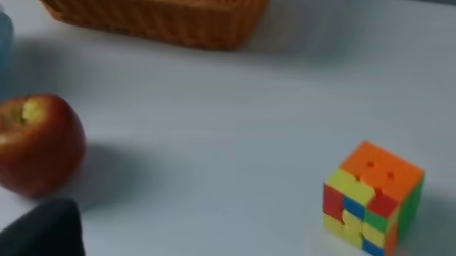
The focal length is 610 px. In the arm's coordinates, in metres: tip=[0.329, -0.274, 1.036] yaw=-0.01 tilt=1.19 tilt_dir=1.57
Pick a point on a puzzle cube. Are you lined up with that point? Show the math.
Puzzle cube: at (372, 199)
Where the gripper would land if lowered vertically: below the picture
Offset right in the picture ≈ 0.040 m
Offset up in the picture ≈ 0.176 m
Picture right, in the arm's axes = (cos(yaw), sin(yaw)) = (cos(-0.01), sin(-0.01)) = (1.000, -0.010)
Picture up, in the arm's axes = (-sin(yaw), cos(yaw)) = (0.010, 1.000)
Move = offset right × picture right + offset up × picture up = 0.040 × (1.000, -0.010) + 0.176 × (0.010, 1.000) = (0.042, 0.176) m
New position = tip + move = (0.329, -0.274) + (0.042, 0.176) = (0.371, -0.098) m
Distance to move = √(0.042² + 0.176²) = 0.181 m
Lined up (within 0.02 m)? 0.181 ≥ 0.02, so no
